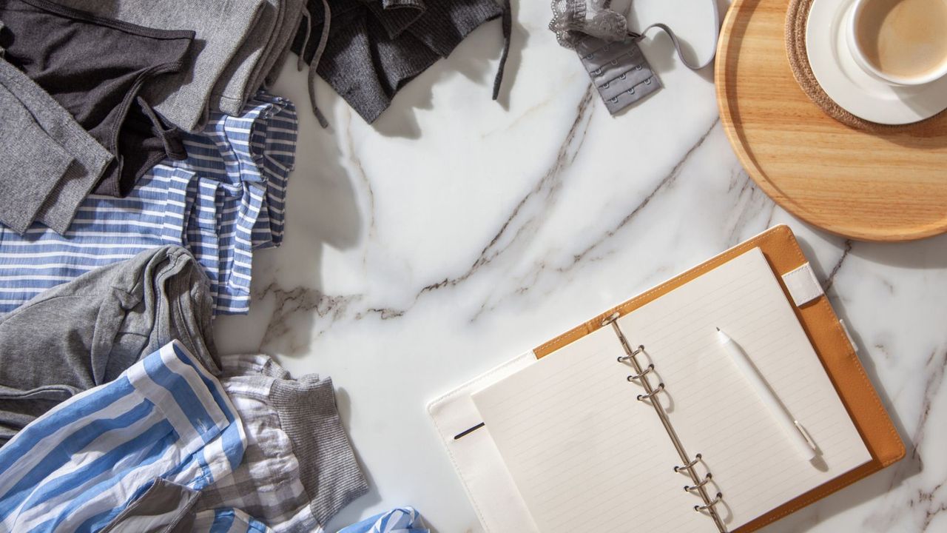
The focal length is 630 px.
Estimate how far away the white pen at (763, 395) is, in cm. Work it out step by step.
Edges: (719, 328), (814, 460)
Actual size parallel to the image plane ~ 18.8 cm
Size in the image = sqrt((814 - 719)**2 + (460 - 328)**2) = 163 px
Depth = focal length * actual size / size in the image = 630 * 18.8 / 163 = 72.7 cm
